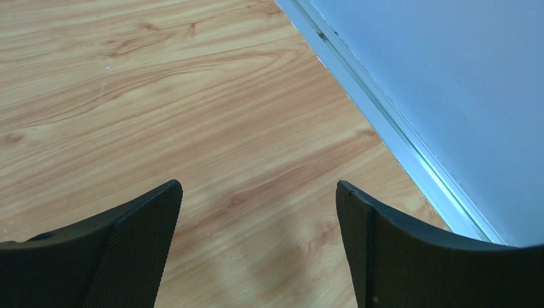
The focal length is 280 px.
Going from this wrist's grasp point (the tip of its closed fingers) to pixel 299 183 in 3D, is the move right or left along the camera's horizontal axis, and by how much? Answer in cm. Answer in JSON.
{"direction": "right", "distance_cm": 3.0}

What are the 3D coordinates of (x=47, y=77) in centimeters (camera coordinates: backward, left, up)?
(-21.3, 17.3, 5.9)

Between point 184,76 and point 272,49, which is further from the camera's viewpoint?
point 272,49

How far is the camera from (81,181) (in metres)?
0.19

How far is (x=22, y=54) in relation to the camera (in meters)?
0.22

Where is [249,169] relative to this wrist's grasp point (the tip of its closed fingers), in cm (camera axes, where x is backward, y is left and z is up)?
(-6.7, 1.0, 0.6)

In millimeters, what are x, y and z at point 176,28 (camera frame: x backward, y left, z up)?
(-261, 88, 118)

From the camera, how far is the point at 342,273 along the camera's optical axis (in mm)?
197

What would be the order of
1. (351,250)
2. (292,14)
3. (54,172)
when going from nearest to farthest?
1. (351,250)
2. (54,172)
3. (292,14)

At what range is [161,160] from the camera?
204mm

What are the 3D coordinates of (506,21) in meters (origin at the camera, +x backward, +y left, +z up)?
(-0.221, -0.191, 0.105)

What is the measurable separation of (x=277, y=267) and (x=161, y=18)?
0.803 ft

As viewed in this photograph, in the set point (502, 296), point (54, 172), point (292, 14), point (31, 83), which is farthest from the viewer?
point (292, 14)

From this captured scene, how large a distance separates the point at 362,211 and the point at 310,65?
0.20 meters

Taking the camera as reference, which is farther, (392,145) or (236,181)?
(392,145)

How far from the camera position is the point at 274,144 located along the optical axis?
0.23m

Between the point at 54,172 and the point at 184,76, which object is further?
the point at 184,76

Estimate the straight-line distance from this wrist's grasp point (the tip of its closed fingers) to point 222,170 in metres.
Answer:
0.07

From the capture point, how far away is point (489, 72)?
244 millimetres

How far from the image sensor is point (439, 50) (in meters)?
0.27

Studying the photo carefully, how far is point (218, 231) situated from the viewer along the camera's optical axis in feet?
0.63

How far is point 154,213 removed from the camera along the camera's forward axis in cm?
11.5

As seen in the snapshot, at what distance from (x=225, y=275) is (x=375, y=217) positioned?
0.401ft

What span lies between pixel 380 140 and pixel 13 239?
28.0 centimetres

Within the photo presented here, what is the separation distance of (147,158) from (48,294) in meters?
0.15

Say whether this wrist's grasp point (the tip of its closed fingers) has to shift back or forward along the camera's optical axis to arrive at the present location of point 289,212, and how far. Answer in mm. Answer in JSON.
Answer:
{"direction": "forward", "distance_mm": 59}

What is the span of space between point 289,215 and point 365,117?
12.7cm
